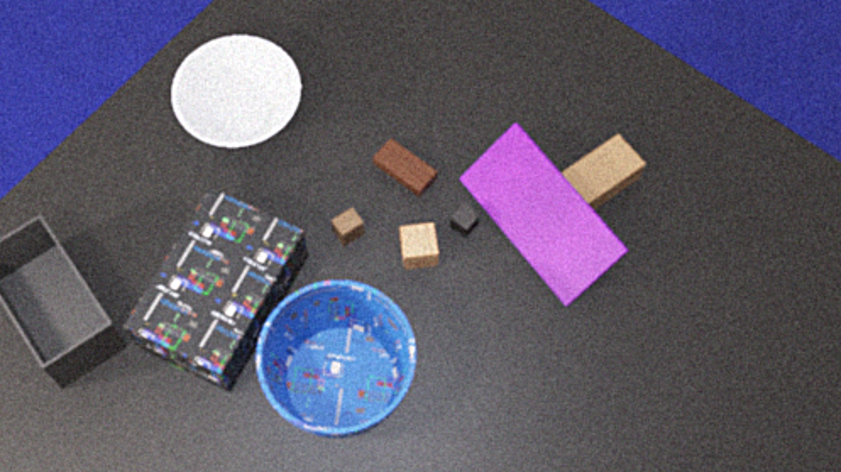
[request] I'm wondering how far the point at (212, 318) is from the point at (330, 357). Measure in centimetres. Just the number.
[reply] 13
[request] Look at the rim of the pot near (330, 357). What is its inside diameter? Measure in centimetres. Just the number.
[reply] 14
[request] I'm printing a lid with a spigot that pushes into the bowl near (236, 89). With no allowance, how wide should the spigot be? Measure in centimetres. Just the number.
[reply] 13
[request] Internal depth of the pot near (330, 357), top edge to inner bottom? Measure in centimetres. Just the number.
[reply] 8
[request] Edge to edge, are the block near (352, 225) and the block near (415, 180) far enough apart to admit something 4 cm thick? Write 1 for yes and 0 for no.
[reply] 1
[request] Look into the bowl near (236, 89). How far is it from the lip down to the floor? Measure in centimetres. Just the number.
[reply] 5
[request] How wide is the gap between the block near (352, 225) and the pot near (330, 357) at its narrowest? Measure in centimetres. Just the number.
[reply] 7
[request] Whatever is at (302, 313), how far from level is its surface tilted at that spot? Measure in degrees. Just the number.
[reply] 78
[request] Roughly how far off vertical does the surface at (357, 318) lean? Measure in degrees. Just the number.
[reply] 17
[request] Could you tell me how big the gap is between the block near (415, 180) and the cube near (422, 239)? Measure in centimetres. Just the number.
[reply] 4
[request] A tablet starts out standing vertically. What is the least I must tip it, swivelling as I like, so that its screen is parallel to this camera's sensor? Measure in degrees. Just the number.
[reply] 66
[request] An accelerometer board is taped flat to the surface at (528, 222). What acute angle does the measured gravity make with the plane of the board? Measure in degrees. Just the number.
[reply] 57
